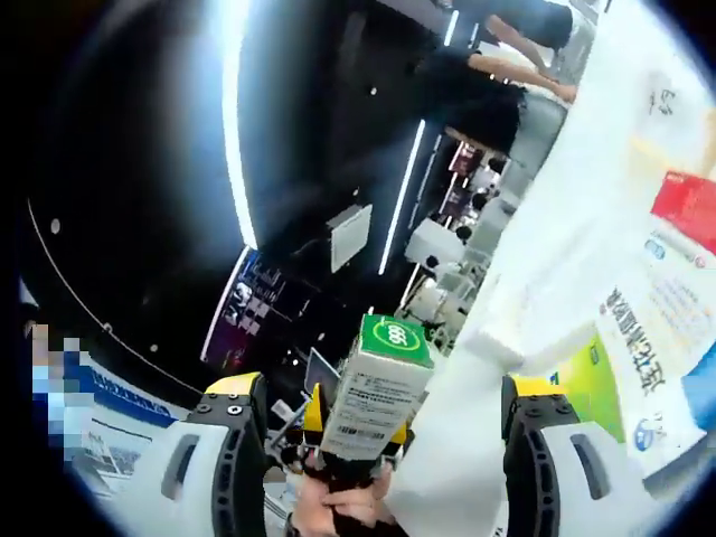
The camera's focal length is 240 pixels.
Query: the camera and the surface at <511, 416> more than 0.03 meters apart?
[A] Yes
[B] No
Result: A
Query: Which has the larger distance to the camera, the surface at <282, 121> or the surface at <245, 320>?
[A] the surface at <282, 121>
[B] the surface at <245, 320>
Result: A
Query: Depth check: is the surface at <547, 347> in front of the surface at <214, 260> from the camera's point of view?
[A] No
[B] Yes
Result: B
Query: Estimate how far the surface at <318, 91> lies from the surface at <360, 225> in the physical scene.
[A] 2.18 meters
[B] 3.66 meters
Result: A
